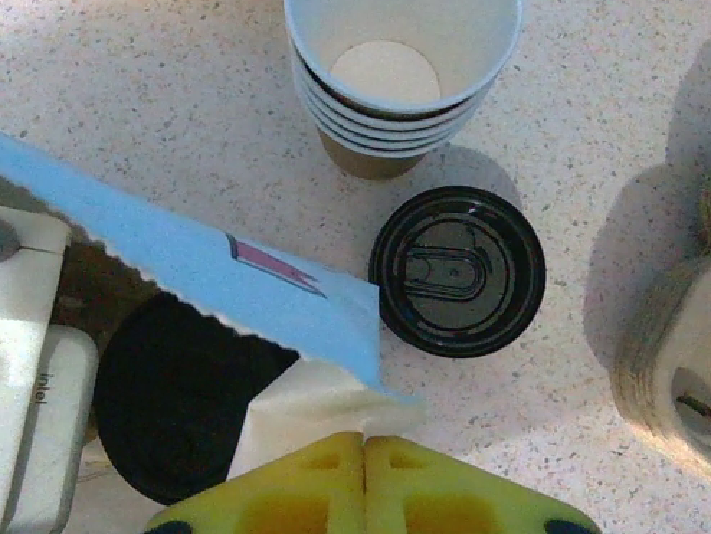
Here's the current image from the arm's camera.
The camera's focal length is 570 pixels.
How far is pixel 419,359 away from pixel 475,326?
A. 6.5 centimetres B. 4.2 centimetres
B. 4.2 centimetres
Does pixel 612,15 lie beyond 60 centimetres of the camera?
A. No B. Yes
A. No
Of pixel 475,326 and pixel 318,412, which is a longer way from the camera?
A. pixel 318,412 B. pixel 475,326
B. pixel 475,326
